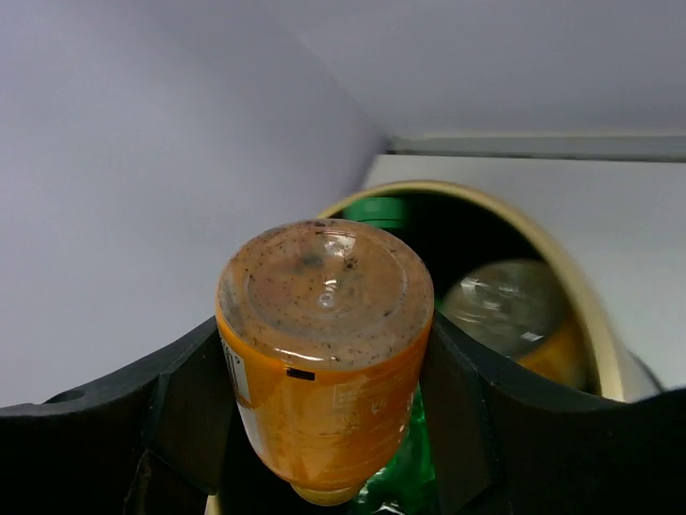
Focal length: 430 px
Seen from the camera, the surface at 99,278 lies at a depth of 45.2 cm.
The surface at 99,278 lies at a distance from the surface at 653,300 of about 53.8 cm.
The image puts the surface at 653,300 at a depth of 36.2 cm.
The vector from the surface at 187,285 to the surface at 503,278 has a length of 42.0 cm.
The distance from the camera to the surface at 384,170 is 64.6 cm.
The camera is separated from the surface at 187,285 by 51.9 cm.
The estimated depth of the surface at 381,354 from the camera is 10.3 cm.
